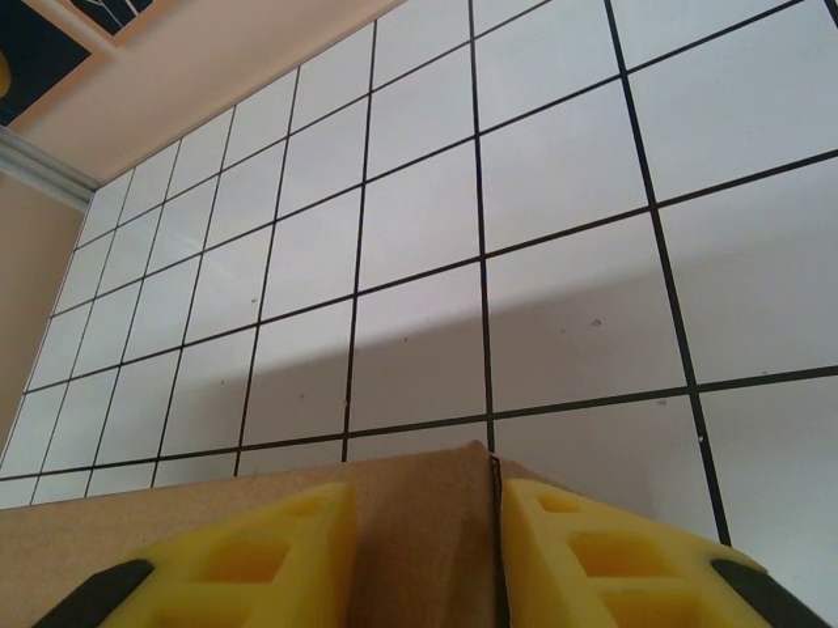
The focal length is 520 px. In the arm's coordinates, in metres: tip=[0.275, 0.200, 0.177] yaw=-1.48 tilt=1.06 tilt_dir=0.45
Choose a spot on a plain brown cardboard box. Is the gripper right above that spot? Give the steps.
Plain brown cardboard box: at (426, 572)
Spot straight below the gripper: (439, 512)
Offset right in the picture ≈ -0.001 m
Offset up in the picture ≈ -0.010 m
Picture right, in the arm's axes = (cos(yaw), sin(yaw)) = (cos(-1.48), sin(-1.48)) = (0.091, -0.996)
Picture up, in the arm's axes = (-sin(yaw), cos(yaw)) = (0.996, 0.091)
Move = offset right × picture right + offset up × picture up = -0.001 × (0.091, -0.996) + (-0.010) × (0.996, 0.091) = (-0.010, 0.000) m
Goal = tip + move = (0.275, 0.200) + (-0.010, 0.000) = (0.265, 0.200) m
Length of the move = √((-0.010)² + 0.000²) = 0.010 m
Lined up (within 0.02 m)? 0.010 < 0.02, so yes
